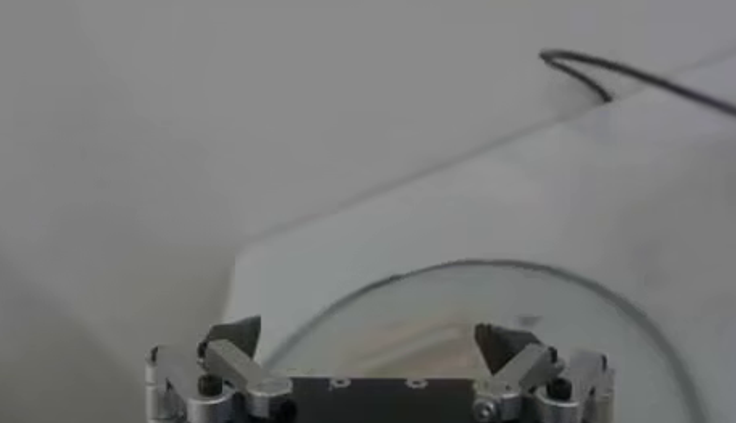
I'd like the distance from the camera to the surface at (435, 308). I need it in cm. 37.9
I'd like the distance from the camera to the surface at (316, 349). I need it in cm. 38.6
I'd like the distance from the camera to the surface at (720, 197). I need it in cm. 38.7
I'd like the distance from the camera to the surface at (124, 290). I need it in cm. 59.5
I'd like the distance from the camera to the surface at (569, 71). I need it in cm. 56.4
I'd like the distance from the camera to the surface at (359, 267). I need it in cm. 46.7
